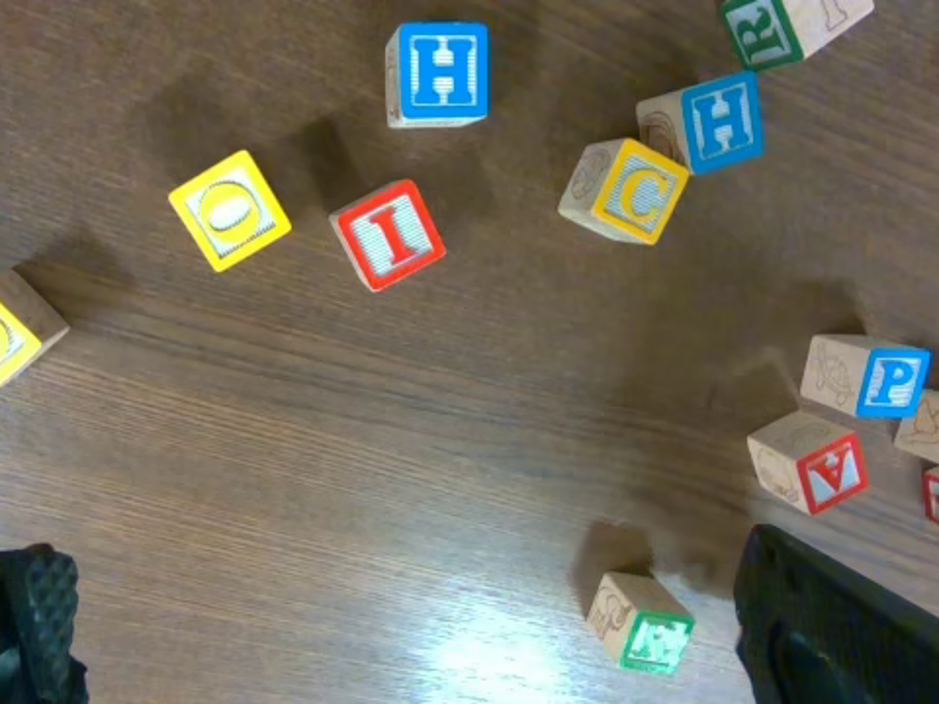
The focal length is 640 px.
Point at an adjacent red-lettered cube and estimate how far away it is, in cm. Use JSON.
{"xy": [382, 225], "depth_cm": 21.9}
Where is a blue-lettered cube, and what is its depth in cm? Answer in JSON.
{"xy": [701, 124], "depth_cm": 23.0}
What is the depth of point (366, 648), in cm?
29.3
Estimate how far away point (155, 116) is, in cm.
22.9
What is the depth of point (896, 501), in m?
0.322
